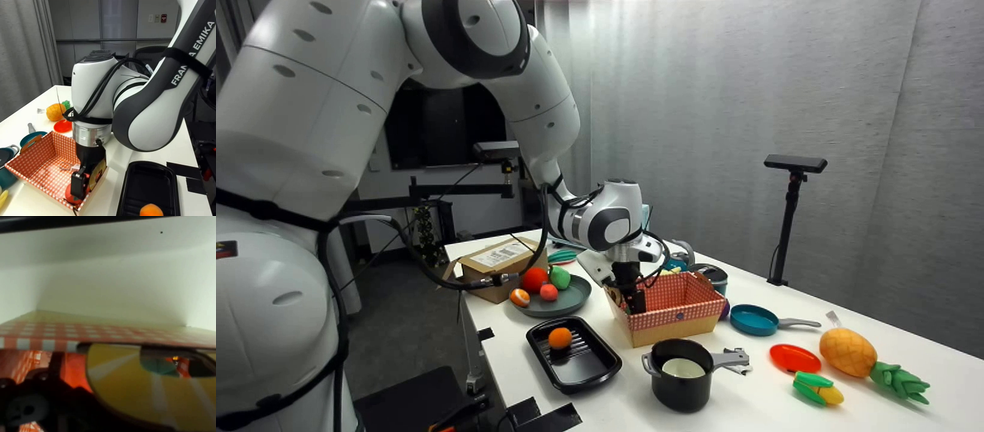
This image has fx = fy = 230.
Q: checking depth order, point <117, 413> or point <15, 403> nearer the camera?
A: Point <117, 413>
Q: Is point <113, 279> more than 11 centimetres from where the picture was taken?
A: Yes
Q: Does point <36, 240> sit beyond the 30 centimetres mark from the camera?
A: No
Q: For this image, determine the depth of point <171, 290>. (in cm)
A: Around 21.1 centimetres
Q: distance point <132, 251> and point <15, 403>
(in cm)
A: Around 14.9 centimetres
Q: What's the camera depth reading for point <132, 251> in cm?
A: Around 19.5 centimetres
